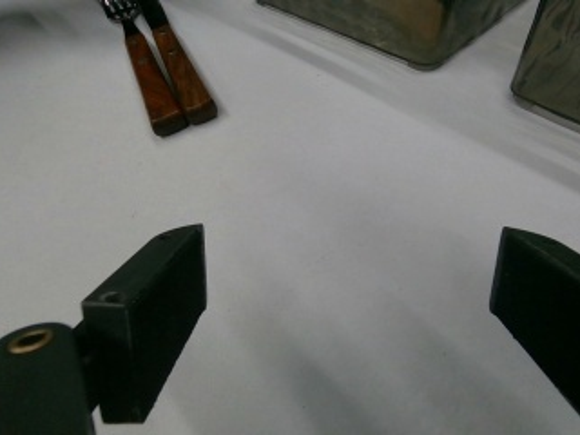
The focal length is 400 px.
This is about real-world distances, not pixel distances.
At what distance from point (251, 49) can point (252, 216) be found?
0.126 metres

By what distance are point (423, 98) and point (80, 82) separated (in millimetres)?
200

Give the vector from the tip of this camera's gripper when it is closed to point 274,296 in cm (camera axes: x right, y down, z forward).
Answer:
(-2.0, 2.0, 2.3)

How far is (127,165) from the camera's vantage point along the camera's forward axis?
0.189m

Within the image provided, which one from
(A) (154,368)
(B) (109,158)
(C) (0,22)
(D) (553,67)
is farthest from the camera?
(C) (0,22)

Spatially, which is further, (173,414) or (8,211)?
(8,211)

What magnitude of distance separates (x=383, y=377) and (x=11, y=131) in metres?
0.231

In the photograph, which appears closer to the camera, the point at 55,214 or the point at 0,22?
the point at 55,214

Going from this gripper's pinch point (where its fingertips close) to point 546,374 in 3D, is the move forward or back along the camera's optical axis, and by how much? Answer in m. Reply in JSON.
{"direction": "back", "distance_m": 0.035}

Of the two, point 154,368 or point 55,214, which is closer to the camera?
point 154,368

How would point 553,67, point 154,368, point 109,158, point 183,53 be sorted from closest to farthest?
point 154,368, point 553,67, point 109,158, point 183,53

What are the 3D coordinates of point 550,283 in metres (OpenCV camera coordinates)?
(0.051, 0.013, 0.074)

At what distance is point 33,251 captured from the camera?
0.166 m

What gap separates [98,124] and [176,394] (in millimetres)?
154

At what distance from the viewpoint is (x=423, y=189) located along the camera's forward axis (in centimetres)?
15.2

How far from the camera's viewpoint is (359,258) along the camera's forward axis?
13.8 centimetres

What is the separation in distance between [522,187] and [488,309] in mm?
55

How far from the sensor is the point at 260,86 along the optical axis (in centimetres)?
21.0

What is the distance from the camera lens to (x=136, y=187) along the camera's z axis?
17.9 cm

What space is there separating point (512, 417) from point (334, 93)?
6.09 inches

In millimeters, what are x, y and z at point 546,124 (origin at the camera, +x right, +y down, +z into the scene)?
(111, -40, 164)

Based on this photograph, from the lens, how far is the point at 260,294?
0.447 ft

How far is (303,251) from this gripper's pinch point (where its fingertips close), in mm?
34

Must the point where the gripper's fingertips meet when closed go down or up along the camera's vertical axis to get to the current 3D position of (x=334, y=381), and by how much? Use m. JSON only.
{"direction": "down", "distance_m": 0.041}

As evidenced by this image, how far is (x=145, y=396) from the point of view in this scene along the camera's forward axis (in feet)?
0.218

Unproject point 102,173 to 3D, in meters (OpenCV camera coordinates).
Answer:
(-0.088, -0.021, 0.189)

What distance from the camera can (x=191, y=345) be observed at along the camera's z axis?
12.9cm
